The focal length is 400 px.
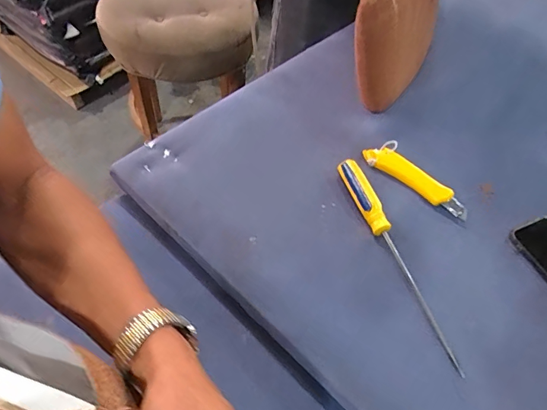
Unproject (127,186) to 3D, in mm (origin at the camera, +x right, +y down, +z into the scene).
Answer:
(-204, -26, 558)

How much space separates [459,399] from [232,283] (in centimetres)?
27.9

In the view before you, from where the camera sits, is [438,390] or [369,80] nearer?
[438,390]

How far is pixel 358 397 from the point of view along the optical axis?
41.7 centimetres

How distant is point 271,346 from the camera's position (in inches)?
18.45

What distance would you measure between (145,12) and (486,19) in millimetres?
880

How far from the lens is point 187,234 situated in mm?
513

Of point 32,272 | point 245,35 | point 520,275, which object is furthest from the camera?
point 245,35

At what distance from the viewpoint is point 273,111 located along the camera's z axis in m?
0.653

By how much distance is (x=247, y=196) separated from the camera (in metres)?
0.567

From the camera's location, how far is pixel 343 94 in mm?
661

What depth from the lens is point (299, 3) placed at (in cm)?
92.4

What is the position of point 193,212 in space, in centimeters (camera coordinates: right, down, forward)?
(-10.7, 1.0, 53.3)

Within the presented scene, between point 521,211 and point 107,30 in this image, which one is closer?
point 521,211

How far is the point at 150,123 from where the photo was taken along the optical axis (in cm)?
134.7

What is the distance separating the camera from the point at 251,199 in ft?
1.854

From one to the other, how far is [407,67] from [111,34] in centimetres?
84.4

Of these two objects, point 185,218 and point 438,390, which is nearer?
point 438,390

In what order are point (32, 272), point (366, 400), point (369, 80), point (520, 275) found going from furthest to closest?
point (369, 80), point (520, 275), point (366, 400), point (32, 272)

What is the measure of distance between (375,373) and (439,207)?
24.8cm

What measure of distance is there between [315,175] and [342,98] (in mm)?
157

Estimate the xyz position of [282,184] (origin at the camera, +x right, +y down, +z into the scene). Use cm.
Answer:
(1.4, -3.0, 58.6)

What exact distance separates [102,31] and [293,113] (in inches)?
30.68
